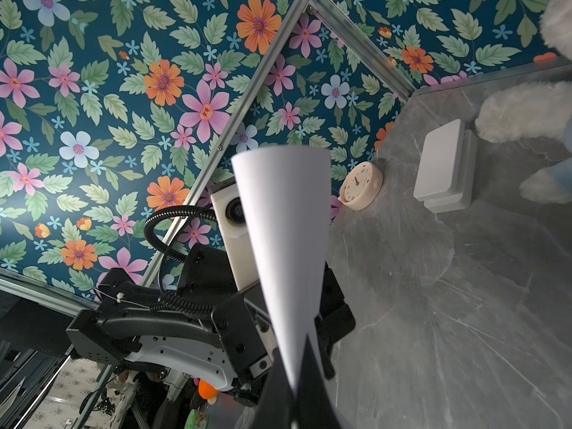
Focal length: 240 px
[INFO] wrist cam up-down from the gripper's centerline to the teddy bear: 0.058 m up
[INFO] the teddy bear distance from lens: 0.276 m
[INFO] the teddy bear left-right relation to gripper: right
